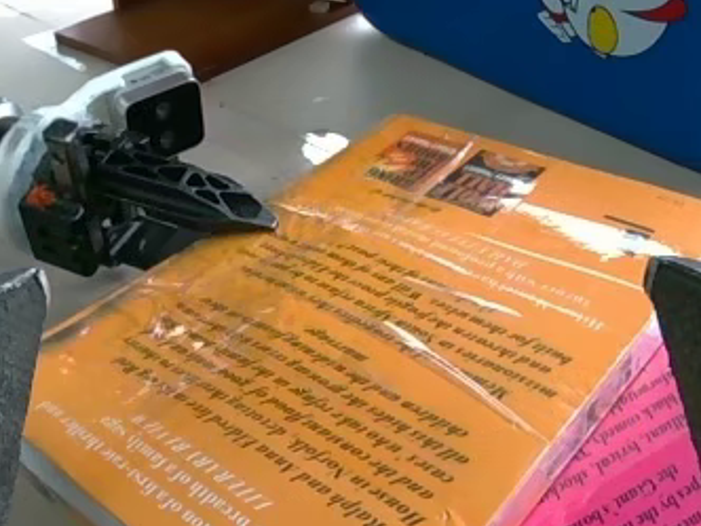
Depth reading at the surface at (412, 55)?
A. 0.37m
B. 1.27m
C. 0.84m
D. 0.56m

D

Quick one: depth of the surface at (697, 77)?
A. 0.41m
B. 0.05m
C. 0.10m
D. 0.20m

A

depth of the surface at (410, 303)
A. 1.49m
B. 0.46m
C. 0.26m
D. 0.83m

C

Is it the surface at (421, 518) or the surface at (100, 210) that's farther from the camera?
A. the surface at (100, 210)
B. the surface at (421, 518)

A

